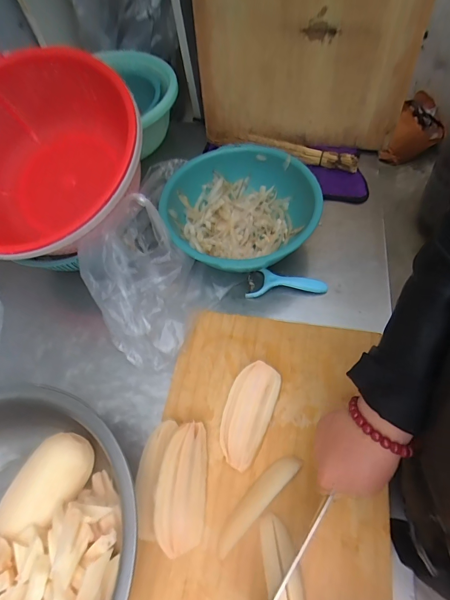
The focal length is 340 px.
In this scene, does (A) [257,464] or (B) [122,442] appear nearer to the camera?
(A) [257,464]

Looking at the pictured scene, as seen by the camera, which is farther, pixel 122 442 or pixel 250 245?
pixel 250 245

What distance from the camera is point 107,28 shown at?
0.914 metres

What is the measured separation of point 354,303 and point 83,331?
1.589 ft

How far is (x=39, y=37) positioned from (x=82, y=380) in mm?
892

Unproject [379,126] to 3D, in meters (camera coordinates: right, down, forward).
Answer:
(0.355, -0.397, 0.761)

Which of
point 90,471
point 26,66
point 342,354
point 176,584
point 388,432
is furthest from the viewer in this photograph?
point 26,66

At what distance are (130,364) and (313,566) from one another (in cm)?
37.9

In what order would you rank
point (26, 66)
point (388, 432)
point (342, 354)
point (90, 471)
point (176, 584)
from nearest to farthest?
1. point (388, 432)
2. point (176, 584)
3. point (90, 471)
4. point (342, 354)
5. point (26, 66)

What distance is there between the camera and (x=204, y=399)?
20.61 inches

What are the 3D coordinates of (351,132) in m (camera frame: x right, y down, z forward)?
(0.295, -0.390, 0.777)

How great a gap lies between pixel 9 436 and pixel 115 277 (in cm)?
26.9

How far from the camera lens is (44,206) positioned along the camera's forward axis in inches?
26.70

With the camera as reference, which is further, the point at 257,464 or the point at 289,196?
the point at 289,196

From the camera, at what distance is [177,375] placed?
55.5cm

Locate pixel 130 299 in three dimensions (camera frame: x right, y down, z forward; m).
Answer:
(-0.146, -0.001, 0.538)

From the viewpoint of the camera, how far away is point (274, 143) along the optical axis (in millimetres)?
764

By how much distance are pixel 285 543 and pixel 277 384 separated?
7.63 inches

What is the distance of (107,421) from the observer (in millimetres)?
555

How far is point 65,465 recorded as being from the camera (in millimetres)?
463

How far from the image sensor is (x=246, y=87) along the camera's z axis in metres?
0.785

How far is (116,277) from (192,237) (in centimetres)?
19.8

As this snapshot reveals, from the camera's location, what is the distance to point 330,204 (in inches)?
27.47
